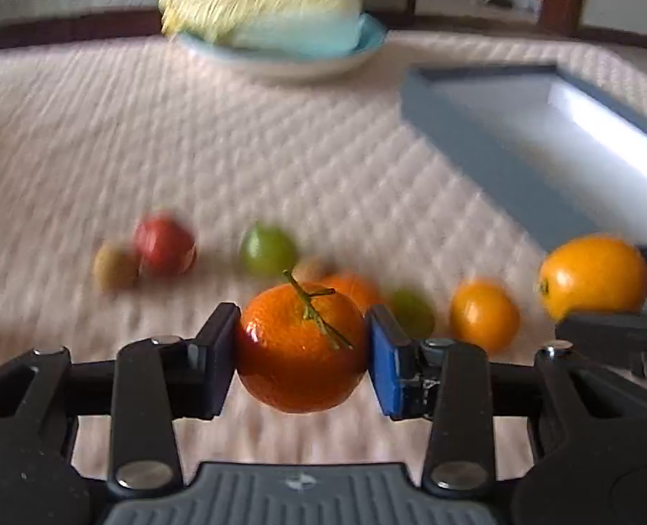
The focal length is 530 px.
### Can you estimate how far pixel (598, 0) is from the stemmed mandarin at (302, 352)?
305.3 cm

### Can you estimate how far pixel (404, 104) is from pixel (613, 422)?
37.2 cm

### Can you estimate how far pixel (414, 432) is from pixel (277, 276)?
10.0 cm

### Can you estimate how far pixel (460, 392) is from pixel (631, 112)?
40.1 cm

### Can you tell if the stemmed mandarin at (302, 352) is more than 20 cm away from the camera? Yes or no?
no

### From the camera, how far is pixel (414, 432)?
20.4 cm

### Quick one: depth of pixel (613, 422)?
6.8 cm

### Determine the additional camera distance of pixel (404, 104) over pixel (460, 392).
32.0 cm

